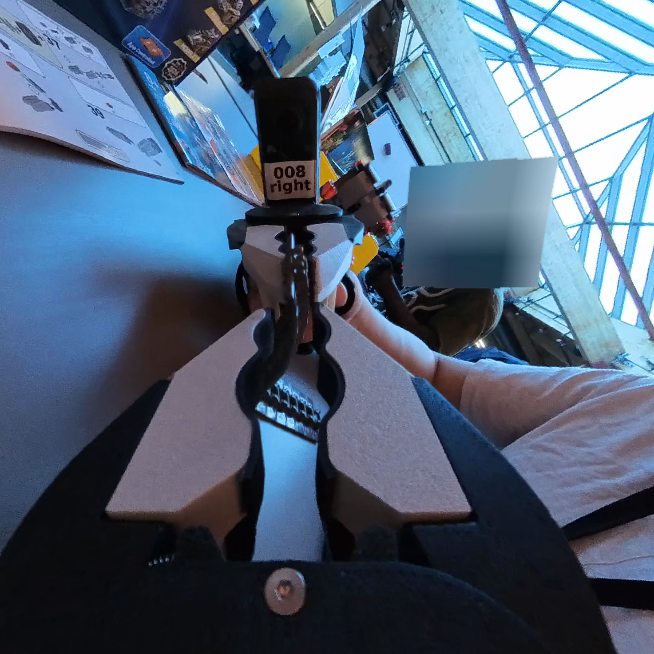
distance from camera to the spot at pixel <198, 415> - 8.1cm
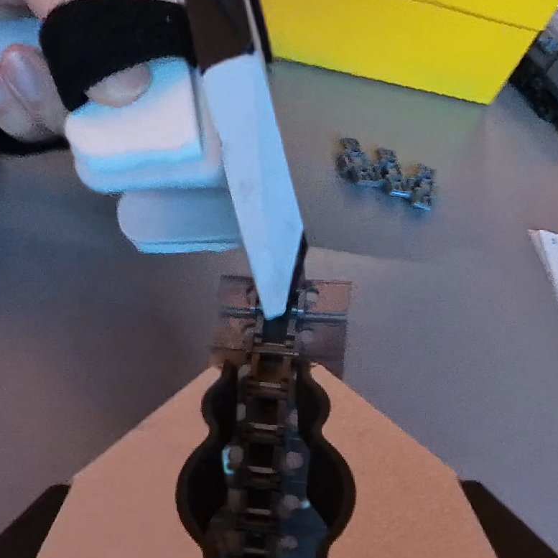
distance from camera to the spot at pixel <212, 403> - 11.4cm
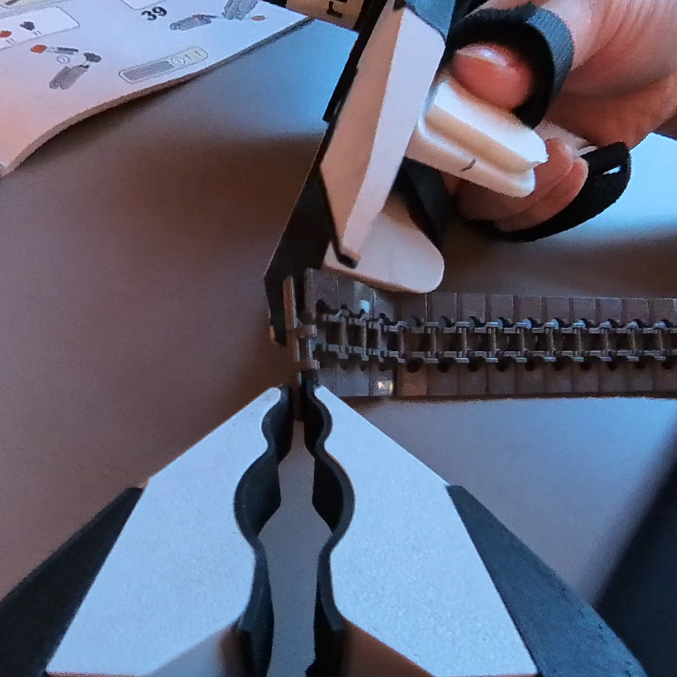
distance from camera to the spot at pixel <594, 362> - 21.3cm
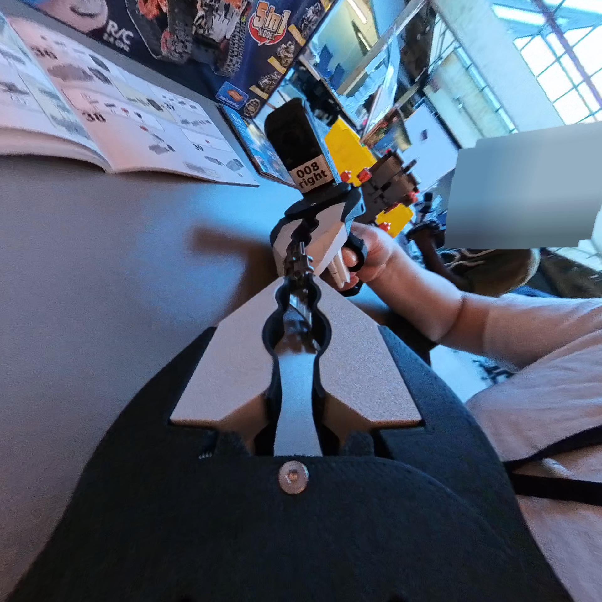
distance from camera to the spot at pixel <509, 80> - 426.9cm
